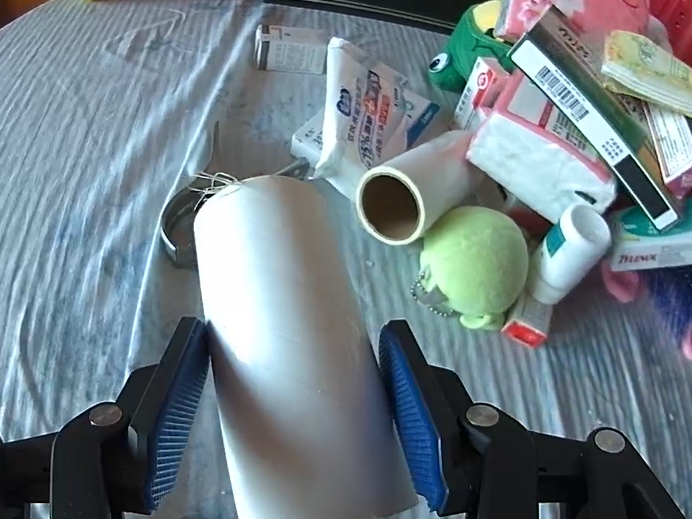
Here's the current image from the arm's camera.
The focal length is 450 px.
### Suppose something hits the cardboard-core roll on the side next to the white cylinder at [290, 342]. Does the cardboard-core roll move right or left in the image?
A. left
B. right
B

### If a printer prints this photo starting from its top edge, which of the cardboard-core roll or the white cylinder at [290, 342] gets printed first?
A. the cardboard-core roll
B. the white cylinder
A

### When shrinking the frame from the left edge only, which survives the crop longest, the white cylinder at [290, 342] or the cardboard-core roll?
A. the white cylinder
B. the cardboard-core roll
B

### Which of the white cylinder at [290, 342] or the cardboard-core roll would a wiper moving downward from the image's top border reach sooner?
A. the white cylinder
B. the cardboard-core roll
B

